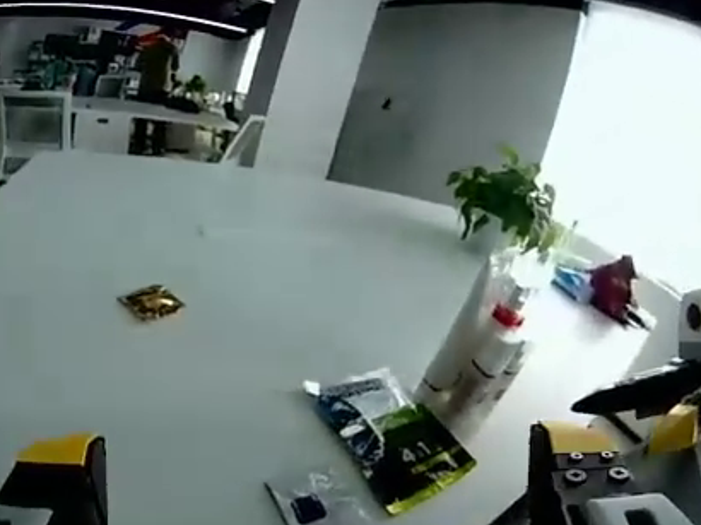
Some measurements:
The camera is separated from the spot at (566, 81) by 81.3 in.
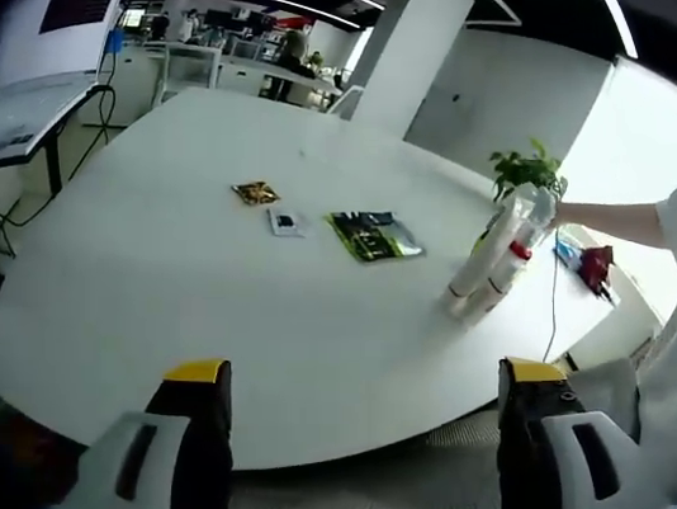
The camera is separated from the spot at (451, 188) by 35.1 in.
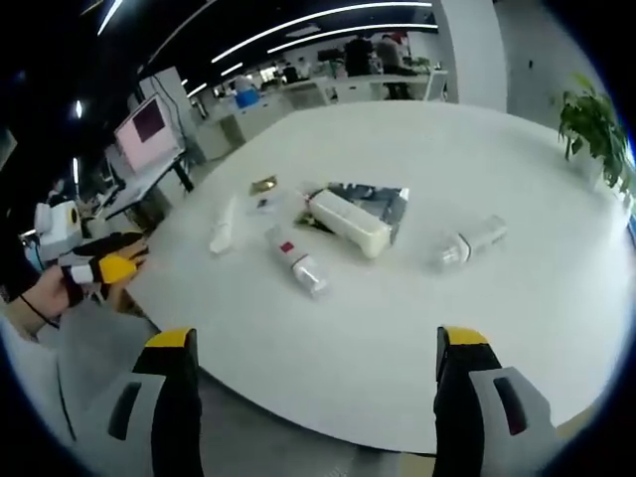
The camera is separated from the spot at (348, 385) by 6.3 in.
